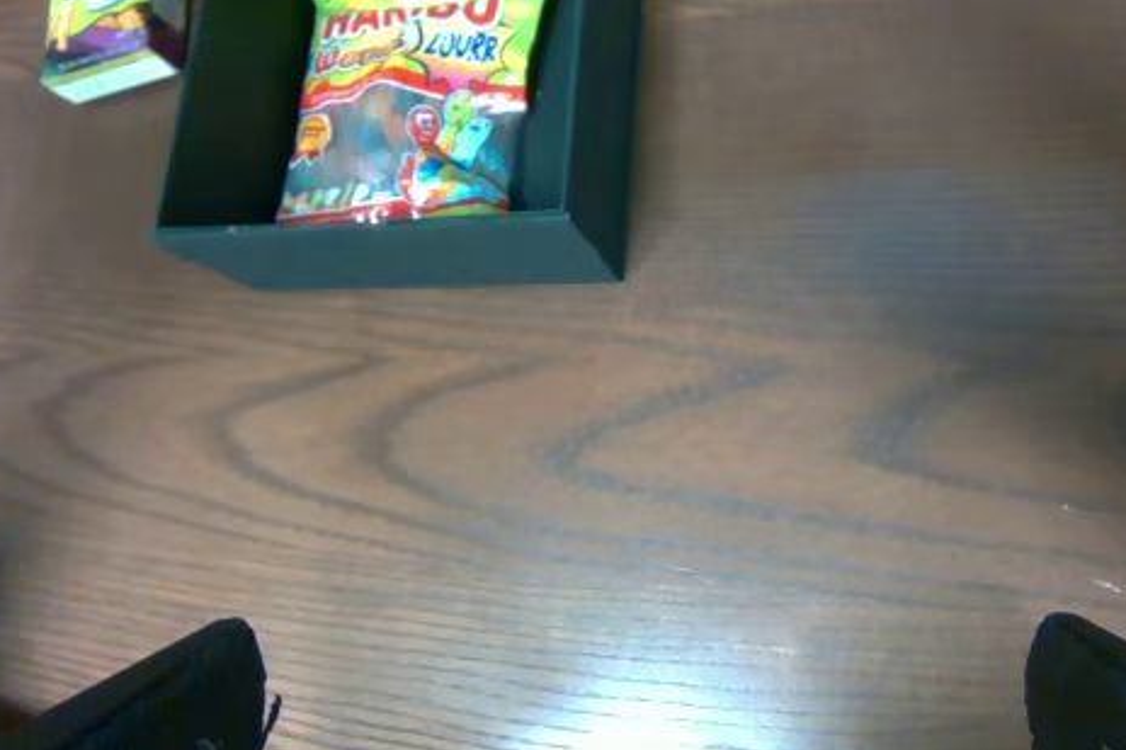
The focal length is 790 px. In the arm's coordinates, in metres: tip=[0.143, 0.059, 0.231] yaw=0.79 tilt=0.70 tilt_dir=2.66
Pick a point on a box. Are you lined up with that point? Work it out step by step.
Box: at (552, 241)
Where the gripper would land if lowered vertically: (778, 611)
Gap right in the picture: about -0.081 m
Gap up in the picture: about 0.147 m
Picture right, in the arm's axes = (cos(yaw), sin(yaw)) = (cos(0.79), sin(0.79)) = (0.704, 0.710)
Picture up, in the arm's axes = (-sin(yaw), cos(yaw)) = (-0.710, 0.704)
Move = gap right * picture right + gap up * picture up = -0.081 * (0.704, 0.710) + 0.147 * (-0.710, 0.704) = (-0.161, 0.046) m
Goal = tip + move = (0.143, 0.059) + (-0.161, 0.046) = (-0.018, 0.105) m
Distance to move = sqrt((-0.161)^2 + 0.046^2) = 0.167 m
Lined up (within 0.02 m)? 0.167 >= 0.02, so no
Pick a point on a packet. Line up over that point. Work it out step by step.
Packet: at (428, 20)
Where the gripper would land if lowered vertically: (778, 611)
Gap right in the picture: about -0.163 m
Gap up in the picture: about 0.289 m
Picture right, in the arm's axes = (cos(yaw), sin(yaw)) = (cos(0.79), sin(0.79)) = (0.704, 0.710)
Picture up, in the arm's axes = (-sin(yaw), cos(yaw)) = (-0.710, 0.704)
Move = gap right * picture right + gap up * picture up = -0.163 * (0.704, 0.710) + 0.289 * (-0.710, 0.704) = (-0.320, 0.088) m
Goal = tip + move = (0.143, 0.059) + (-0.320, 0.088) = (-0.177, 0.147) m
Distance to move = sqrt((-0.320)^2 + 0.088^2) = 0.332 m
Lined up to begin with (within 0.02 m)? 0.332 >= 0.02, so no
